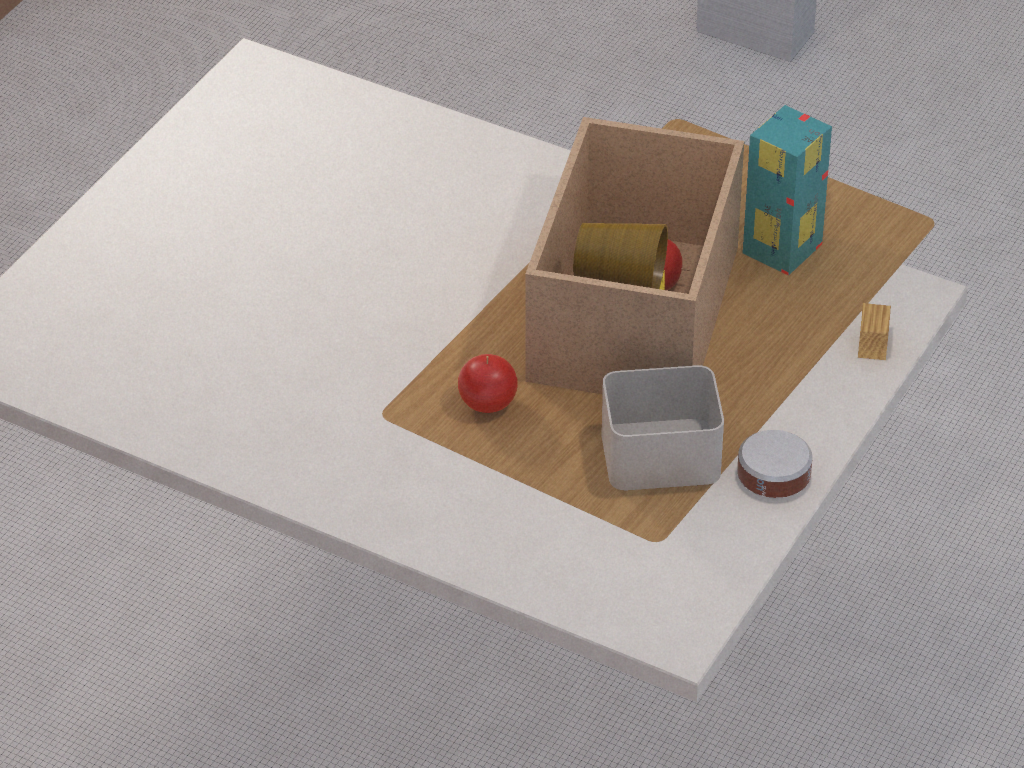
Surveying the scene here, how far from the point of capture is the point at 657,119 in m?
5.39

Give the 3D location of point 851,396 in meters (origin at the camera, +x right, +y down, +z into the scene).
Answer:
(0.402, 0.015, 3.743)

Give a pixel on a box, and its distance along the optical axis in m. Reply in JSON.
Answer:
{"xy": [786, 189], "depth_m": 3.816}

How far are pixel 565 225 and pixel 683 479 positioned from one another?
372 mm

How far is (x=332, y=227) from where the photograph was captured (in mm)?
3971

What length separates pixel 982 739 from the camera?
437.9 centimetres

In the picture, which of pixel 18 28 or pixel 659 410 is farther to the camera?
pixel 18 28

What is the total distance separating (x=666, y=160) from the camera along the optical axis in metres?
3.86

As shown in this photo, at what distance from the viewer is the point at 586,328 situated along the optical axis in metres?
3.68

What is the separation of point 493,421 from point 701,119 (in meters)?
1.78

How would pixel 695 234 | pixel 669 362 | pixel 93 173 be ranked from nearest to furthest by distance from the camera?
pixel 669 362 → pixel 695 234 → pixel 93 173

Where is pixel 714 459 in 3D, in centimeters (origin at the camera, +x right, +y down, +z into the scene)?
(23.1, 8.6, 361.1)

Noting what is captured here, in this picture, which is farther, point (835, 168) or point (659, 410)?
point (835, 168)

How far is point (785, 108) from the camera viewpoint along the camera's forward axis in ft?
12.60

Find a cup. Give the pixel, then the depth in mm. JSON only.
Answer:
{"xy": [622, 253], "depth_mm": 3684}

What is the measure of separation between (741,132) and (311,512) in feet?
6.40

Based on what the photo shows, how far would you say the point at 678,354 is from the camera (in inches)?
144.64

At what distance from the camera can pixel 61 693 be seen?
4.45 meters

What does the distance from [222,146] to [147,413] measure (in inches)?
19.83
